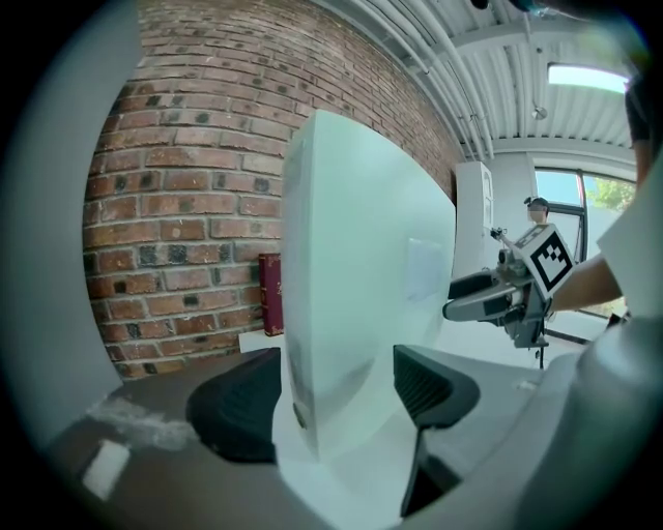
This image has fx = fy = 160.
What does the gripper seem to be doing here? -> Grasping or handling a pale upright object
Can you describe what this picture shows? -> A fisheye view shows black gripper fingers on either side of a large pale upright object, with a brick wall behind it and another gripper device near a person's arm on the right.
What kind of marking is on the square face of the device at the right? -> A black and white square marker pattern
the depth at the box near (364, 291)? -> ~7.0 centimeters
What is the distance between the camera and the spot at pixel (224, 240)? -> ~33.0 centimeters
